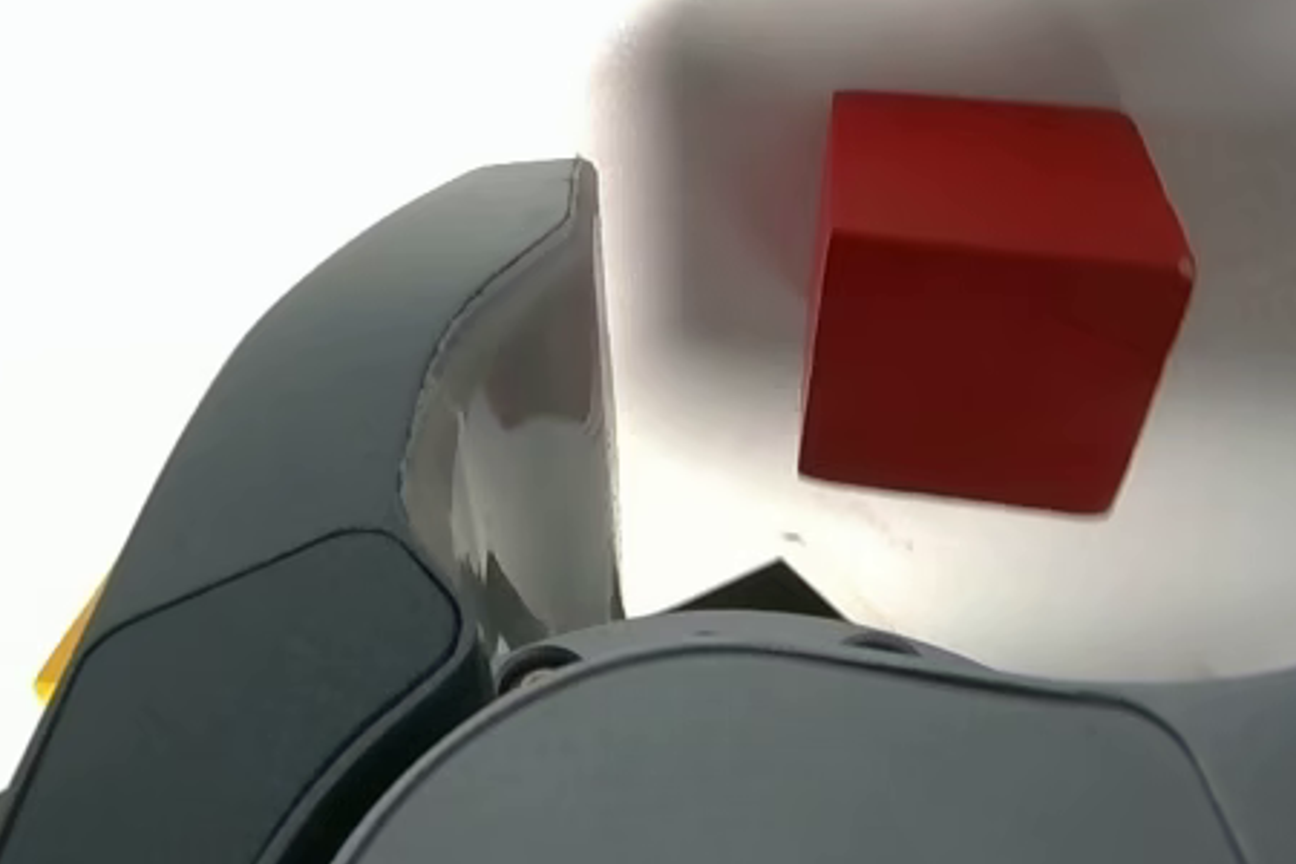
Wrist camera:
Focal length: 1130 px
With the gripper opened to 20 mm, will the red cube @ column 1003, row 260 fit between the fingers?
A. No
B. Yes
A. No
